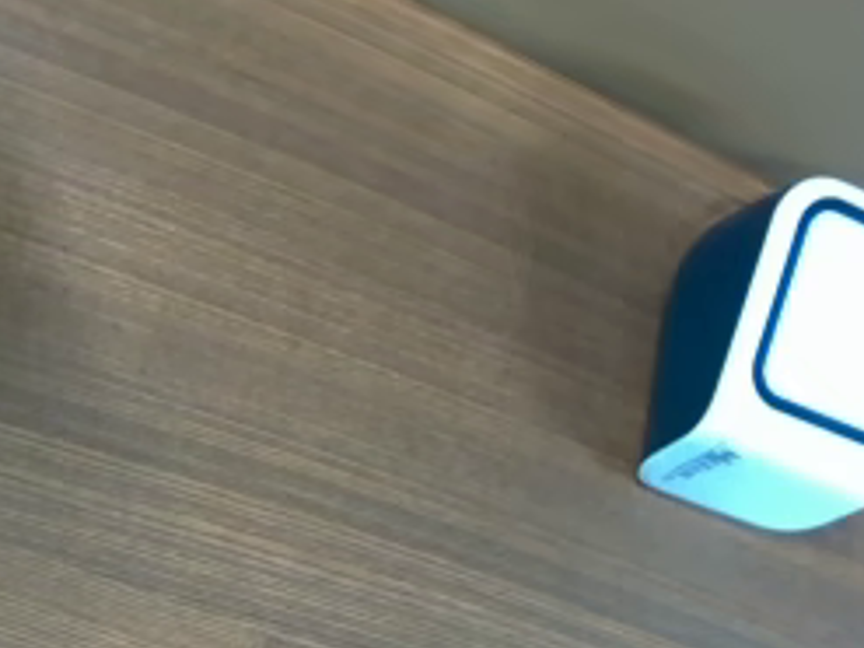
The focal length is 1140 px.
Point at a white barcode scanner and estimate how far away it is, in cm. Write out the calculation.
Position in the image: (813, 302)
Endpoints: (739, 520), (850, 187)
Span in pixels = sqrt((850 - 739)^2 + (520 - 187)^2) = 351 px
Real span ≈ 14.0 cm
Depth = focal length * real span / span in pixels = 1140 * 14.0 / 351 = 45.5 cm
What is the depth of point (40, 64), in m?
0.434
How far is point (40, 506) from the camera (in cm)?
38.8
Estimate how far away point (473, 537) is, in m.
0.440
